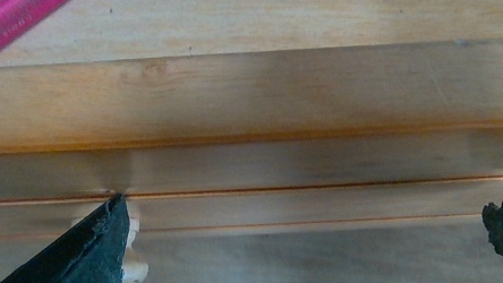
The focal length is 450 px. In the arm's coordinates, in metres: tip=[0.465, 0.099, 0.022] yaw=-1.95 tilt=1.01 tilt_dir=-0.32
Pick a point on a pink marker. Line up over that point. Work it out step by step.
Pink marker: pixel (6, 19)
Spot straight below the gripper: (302, 205)
Gap right in the image ≈ -0.123 m
Gap up in the image ≈ 0.092 m
Image right, in the arm's axes = (cos(yaw), sin(yaw)) = (cos(-1.95), sin(-1.95)) = (-0.370, -0.929)
Image up, in the arm's axes = (-sin(yaw), cos(yaw)) = (0.929, -0.370)
Move = gap right · image right + gap up · image up = -0.123 · (-0.370, -0.929) + 0.092 · (0.929, -0.370) = (0.131, 0.080) m
Goal = tip + move = (0.465, 0.099) + (0.131, 0.080) = (0.596, 0.179) m
Distance to move = √(0.131² + 0.080²) = 0.153 m
Lined up to begin with (within 0.02 m)? 0.153 ≥ 0.02, so no
